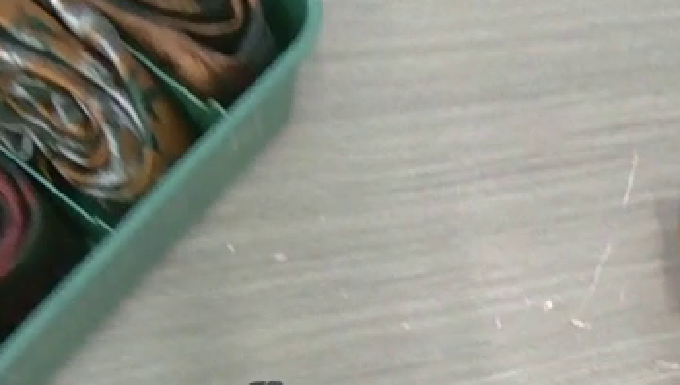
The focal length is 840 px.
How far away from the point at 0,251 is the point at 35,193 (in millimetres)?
23

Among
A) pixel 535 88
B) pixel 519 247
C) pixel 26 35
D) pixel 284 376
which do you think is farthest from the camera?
pixel 535 88

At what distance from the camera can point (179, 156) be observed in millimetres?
336

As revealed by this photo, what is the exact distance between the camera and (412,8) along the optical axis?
437 millimetres

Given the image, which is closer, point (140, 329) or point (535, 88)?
point (140, 329)

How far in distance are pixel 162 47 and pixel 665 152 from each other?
249 mm

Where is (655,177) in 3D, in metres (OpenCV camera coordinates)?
(0.161, -0.008, 0.415)

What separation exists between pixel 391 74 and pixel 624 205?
0.13 metres

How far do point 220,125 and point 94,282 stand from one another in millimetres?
71

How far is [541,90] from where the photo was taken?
16.80 inches

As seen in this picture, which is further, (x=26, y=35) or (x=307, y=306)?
(x=307, y=306)

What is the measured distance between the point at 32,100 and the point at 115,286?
0.242ft

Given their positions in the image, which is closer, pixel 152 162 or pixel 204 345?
pixel 152 162

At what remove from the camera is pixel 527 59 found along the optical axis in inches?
17.02

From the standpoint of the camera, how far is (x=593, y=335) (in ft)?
1.26

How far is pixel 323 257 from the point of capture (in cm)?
38.9

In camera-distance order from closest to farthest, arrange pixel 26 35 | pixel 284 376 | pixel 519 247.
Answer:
pixel 26 35 < pixel 284 376 < pixel 519 247

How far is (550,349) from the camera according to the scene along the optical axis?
1.251 feet

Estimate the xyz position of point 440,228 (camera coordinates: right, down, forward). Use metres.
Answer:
(0.048, 0.017, 0.398)

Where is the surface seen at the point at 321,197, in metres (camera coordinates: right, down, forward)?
(-0.007, 0.003, 0.399)

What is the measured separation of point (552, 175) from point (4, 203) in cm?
24.1

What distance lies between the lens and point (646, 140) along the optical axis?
422mm

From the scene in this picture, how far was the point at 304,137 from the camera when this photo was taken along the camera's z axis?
16.11 inches
